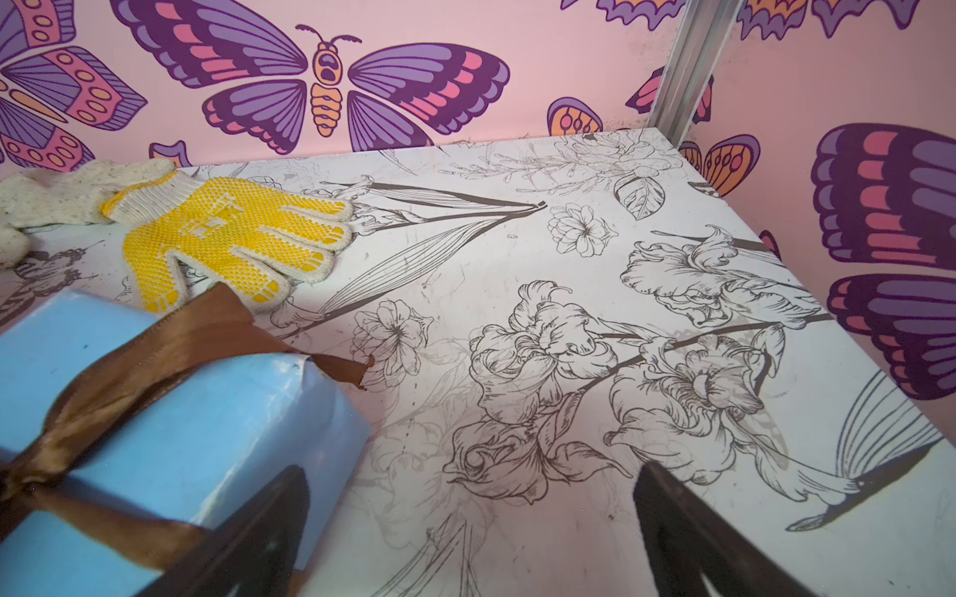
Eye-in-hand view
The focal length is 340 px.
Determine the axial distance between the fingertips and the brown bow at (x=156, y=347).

Around 3.5cm to go.

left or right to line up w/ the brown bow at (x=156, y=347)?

From what I can see, left.

